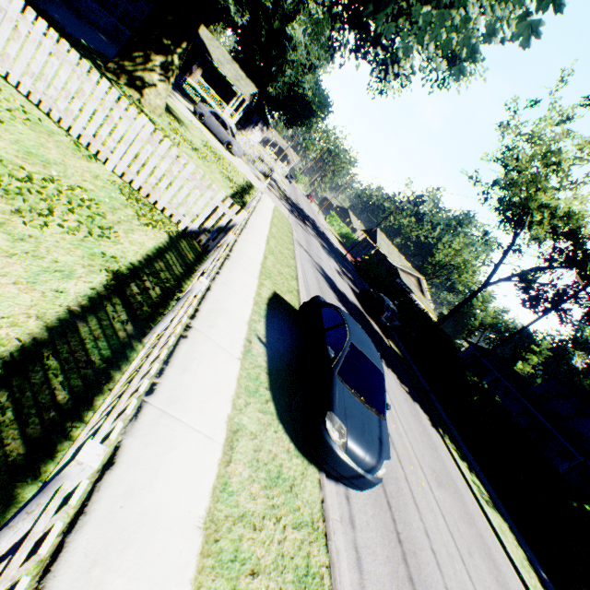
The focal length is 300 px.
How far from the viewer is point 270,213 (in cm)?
1911

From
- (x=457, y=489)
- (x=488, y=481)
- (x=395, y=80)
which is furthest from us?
(x=395, y=80)

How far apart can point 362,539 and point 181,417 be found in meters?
3.67

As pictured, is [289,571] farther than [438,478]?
No

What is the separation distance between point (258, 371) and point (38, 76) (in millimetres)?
9261

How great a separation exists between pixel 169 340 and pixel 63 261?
8.64ft

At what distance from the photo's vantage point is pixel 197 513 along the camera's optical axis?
3.04 m

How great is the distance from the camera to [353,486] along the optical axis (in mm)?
4977

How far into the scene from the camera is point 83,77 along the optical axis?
6137 millimetres

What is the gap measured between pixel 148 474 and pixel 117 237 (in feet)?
13.6

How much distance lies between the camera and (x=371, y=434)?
17.1 ft

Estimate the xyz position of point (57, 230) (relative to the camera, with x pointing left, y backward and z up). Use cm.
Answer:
(354, -440, 97)

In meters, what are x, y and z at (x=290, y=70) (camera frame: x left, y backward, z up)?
(0.56, -39.78, 30.27)

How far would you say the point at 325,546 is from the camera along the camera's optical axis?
156 inches

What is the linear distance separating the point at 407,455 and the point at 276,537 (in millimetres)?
6469

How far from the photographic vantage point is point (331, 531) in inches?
167

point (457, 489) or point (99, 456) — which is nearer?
point (99, 456)

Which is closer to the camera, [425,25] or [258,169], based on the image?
[425,25]

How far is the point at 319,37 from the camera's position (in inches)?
1688

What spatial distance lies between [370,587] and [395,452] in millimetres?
4246

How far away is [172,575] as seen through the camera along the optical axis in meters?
2.53

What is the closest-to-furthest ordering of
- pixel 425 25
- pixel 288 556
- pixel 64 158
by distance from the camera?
pixel 288 556 < pixel 64 158 < pixel 425 25

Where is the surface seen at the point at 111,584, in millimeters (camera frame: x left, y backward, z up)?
(1382, -2217, -2179)
